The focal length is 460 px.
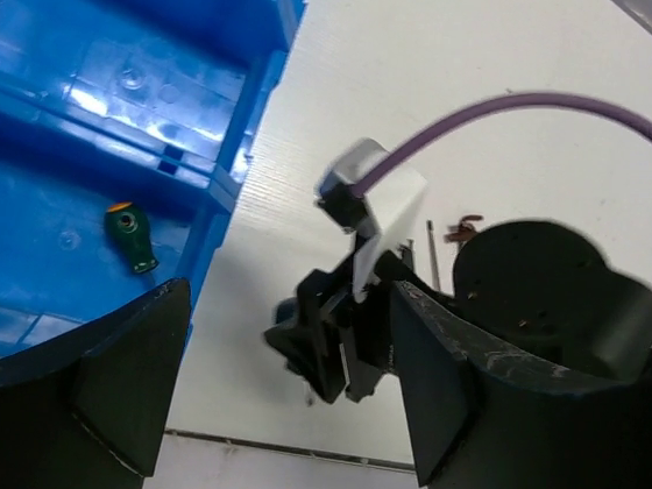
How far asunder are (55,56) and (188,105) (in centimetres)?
11.3

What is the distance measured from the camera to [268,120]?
45.2 cm

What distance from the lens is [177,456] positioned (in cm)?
41.7

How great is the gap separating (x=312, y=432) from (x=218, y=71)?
376 millimetres

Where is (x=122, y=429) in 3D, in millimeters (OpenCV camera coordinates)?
(-44, 40, 96)

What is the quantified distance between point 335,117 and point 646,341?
0.370 meters

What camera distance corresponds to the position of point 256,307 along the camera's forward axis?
45.1 cm

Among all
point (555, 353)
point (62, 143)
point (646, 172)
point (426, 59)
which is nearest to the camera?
point (555, 353)

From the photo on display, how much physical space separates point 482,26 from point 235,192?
0.409 meters

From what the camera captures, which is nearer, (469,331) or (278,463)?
(469,331)

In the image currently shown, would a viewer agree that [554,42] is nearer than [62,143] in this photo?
No

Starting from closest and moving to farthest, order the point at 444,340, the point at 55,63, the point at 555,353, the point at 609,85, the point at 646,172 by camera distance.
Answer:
the point at 444,340
the point at 555,353
the point at 55,63
the point at 609,85
the point at 646,172

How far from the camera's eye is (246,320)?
44.7 cm

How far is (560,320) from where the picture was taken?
16.8cm

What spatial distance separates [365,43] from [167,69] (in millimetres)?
218

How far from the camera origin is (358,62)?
0.496m

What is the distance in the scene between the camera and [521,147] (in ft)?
1.992

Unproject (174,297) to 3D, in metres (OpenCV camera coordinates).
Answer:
(-0.045, 0.016, 0.132)

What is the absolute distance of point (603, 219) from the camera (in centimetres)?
68.7

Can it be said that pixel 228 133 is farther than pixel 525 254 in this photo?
Yes

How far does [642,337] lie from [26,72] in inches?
17.25

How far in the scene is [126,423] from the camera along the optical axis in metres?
0.097

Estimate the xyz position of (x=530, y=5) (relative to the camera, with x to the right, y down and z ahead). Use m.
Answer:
(0.271, -0.318, 0.612)
